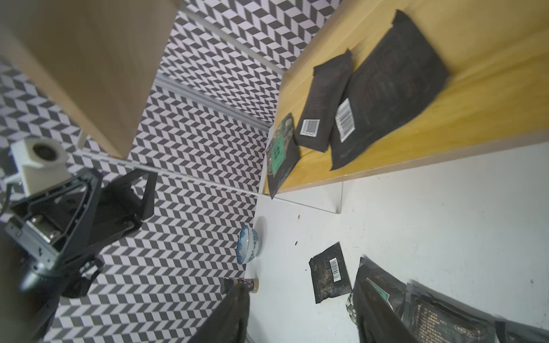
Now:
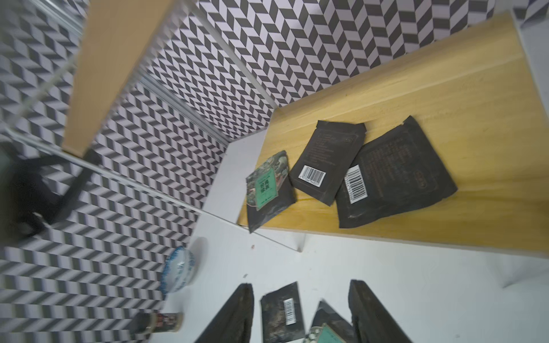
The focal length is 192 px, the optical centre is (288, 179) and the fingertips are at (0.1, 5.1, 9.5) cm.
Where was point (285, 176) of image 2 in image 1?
[290, 137]
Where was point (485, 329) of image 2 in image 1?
out of view
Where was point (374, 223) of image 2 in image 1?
[362, 155]
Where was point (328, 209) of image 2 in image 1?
[324, 156]
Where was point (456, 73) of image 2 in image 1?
out of view
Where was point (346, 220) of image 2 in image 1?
[338, 161]
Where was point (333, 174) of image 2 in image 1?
[326, 118]
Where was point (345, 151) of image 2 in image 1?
[335, 88]
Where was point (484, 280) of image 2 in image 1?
out of view
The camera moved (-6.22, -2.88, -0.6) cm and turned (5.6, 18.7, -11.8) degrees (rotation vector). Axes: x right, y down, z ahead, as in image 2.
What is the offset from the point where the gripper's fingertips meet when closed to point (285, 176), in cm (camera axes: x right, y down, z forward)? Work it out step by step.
In image 1: (290, 137)
Lens distortion: small
Corrected for the turn = (290, 137) rotated by (-5.6, -18.7, 11.8) degrees = (233, 150)
Disparity in x = 233 - 285 = -52 px
Pixels from centre = 233 - 288 = -55 px
Depth = (focal length · move right - pixels from centre · move ahead) / disparity = (192 · (-6.22) - (-55) · (-0.6)) / (-52) = (-1194.24 - 33) / (-52) = -1227.24 / (-52) = 23.6 cm
Right of the camera = (x - centre x) · depth / focal length = (285 - 288) · 23.6 / 192 = -0.4 cm
Down from the camera = (y - centre y) · depth / focal length = (176 - 179) · 23.6 / 192 = -0.4 cm
From the fingertips = (right, down, depth) - fingertips = (-0.4, -0.4, 23.6) - (0.1, 5.1, 9.5) = (-0.5, -5.5, 14.1) cm
Between the fingers? no
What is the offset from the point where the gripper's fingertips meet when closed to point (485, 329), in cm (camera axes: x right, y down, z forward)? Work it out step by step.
In image 1: out of view, so can't triangulate
Depth ≈ 20.3 cm
Right of the camera ≈ 20.9 cm
Down from the camera ≈ 14.9 cm
From the fingertips = (right, down, depth) - fingertips = (20.9, 14.9, 20.3) - (0.1, 5.1, 9.5) = (20.8, 9.8, 10.8) cm
Between the fingers? no
